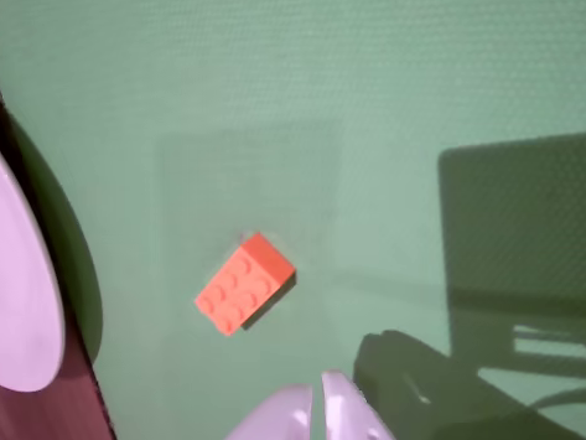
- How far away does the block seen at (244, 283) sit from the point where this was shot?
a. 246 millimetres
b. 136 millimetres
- b.
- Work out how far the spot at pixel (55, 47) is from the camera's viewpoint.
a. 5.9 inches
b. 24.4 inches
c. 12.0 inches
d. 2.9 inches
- a.
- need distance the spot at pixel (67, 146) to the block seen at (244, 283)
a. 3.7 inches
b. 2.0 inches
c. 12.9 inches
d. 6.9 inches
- a.
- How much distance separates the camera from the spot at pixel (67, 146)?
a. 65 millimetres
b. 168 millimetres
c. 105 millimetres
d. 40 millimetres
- b.
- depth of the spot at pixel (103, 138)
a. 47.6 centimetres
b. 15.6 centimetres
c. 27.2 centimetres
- b.
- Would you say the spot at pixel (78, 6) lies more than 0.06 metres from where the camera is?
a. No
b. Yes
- b.
